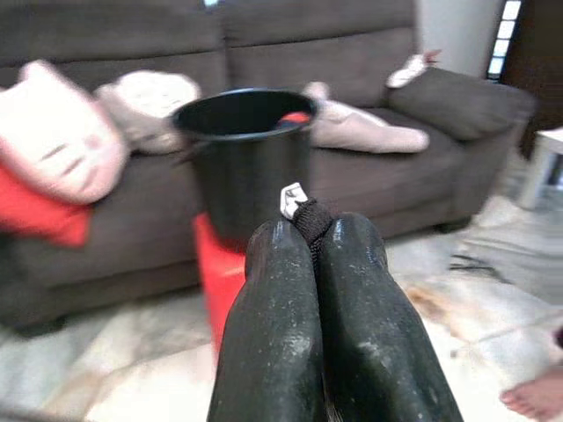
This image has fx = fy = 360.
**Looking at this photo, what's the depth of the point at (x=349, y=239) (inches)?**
3.1 in.

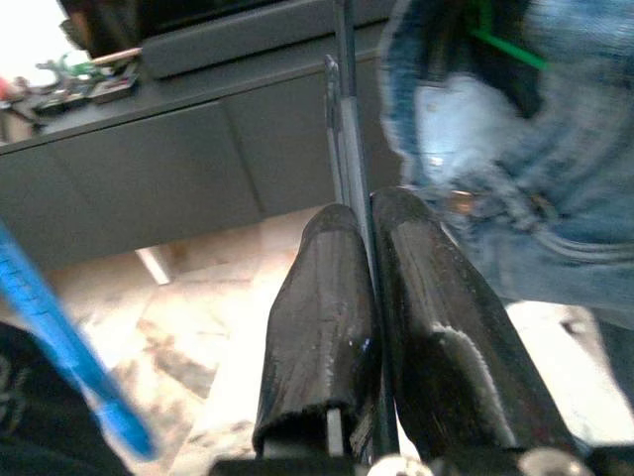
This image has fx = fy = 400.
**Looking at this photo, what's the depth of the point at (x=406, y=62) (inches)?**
13.1 in.

